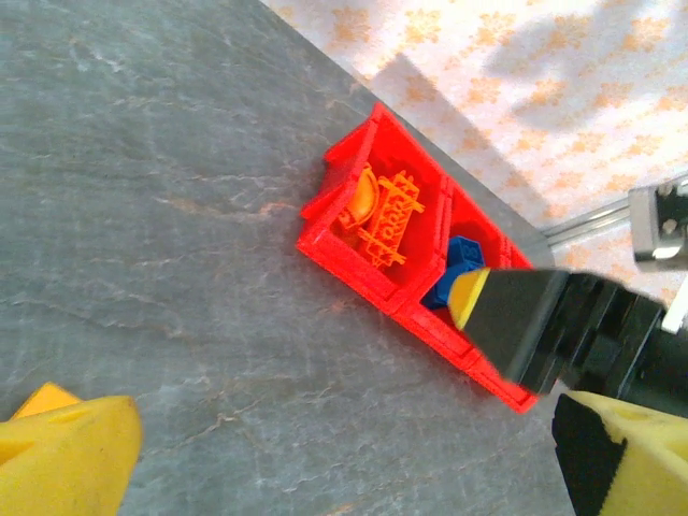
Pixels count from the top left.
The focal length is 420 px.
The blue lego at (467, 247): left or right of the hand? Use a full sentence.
To bring the tool in line with the blue lego at (467, 247), nudge it right.
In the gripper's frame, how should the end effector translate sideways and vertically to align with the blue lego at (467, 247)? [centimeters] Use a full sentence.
The sideways and vertical offset from the gripper's axis to the blue lego at (467, 247) is 14.6 centimeters to the right and 13.5 centimeters down.
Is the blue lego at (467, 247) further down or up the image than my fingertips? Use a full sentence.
In the image, the blue lego at (467, 247) appears further up.
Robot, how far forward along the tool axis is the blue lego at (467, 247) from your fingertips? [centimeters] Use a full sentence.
The blue lego at (467, 247) lies ahead of the gripper tips, along the gripper axis, by 39.2 centimeters.
